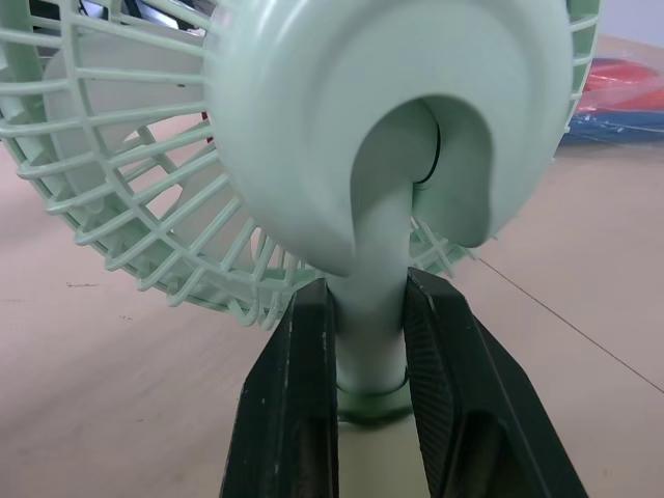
Query: From this vantage point, how far off is the point at (376, 348)?
A. 90 mm B. 129 mm C. 186 mm
Result: A
Query: Depth to the point at (573, 319), please.
A. 415 mm B. 220 mm C. 783 mm D. 1478 mm
Result: B
Query: Depth to the point at (417, 132), please.
A. 251 mm B. 126 mm C. 64 mm
Result: C
Query: What distance separates the point at (481, 210) from the camera?
A. 14 mm B. 30 mm C. 64 mm
Result: C
Query: i need the depth for the point at (7, 105)
A. 71 mm B. 37 mm
Result: A
